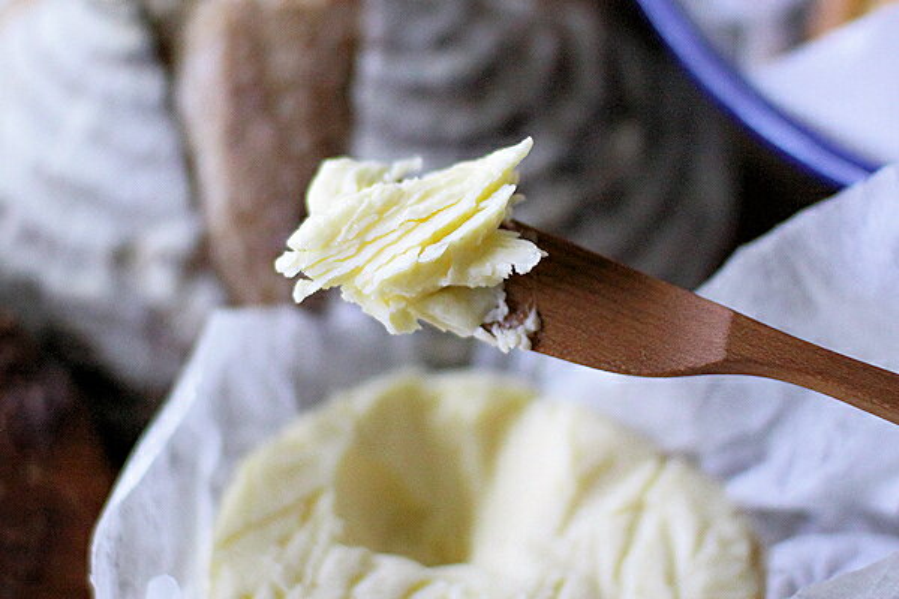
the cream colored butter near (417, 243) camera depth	26.2 cm
